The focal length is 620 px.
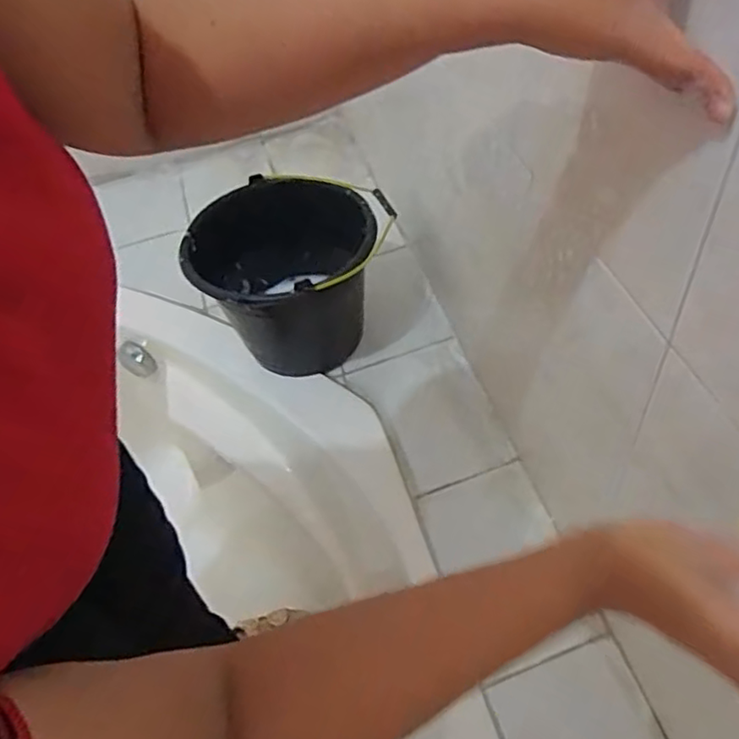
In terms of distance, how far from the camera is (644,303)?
39.8 centimetres

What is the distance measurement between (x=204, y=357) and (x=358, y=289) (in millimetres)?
280

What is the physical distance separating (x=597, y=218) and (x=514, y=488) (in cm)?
53.7

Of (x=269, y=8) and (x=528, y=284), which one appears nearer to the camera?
(x=269, y=8)

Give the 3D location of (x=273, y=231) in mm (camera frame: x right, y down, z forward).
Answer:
(-157, -230, 1029)

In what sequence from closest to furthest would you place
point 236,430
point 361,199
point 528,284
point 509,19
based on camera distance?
point 509,19, point 528,284, point 361,199, point 236,430

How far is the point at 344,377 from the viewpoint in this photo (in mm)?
1016

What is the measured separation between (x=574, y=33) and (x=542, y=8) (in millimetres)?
18

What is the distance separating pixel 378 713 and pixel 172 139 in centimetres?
33.7

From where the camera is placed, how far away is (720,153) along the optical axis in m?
0.28

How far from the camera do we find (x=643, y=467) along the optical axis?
0.51 m

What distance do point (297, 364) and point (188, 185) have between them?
68.5 cm

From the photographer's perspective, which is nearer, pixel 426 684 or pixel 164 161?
pixel 426 684

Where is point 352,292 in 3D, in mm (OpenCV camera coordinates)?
(-27, -128, 1014)

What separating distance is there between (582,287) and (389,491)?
488mm

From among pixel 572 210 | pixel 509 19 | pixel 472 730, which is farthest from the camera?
pixel 472 730

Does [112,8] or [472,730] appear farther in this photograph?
[472,730]

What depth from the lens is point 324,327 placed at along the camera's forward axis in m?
1.02

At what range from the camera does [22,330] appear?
0.799 ft

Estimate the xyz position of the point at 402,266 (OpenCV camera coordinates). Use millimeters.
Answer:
(64, -195, 1158)

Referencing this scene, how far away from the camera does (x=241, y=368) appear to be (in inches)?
41.20

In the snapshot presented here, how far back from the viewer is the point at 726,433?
1.197ft

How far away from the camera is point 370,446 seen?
0.94m
